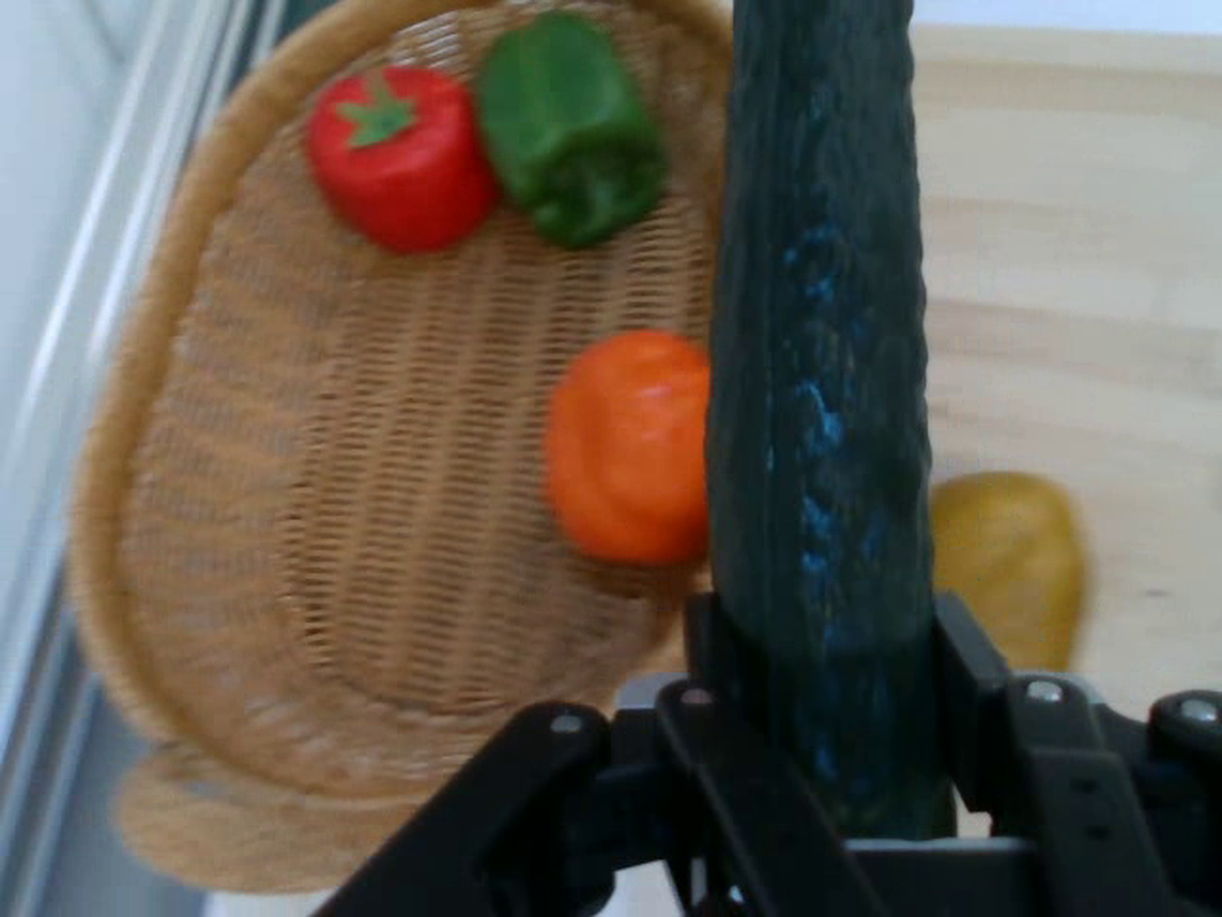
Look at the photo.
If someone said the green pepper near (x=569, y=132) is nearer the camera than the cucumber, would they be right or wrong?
wrong
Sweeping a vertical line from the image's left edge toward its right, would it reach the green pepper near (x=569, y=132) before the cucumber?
yes
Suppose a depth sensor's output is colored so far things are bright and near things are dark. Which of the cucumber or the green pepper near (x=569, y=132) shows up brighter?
the green pepper
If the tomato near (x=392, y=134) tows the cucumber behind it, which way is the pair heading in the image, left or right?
left
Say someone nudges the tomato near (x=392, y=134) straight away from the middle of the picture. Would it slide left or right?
left
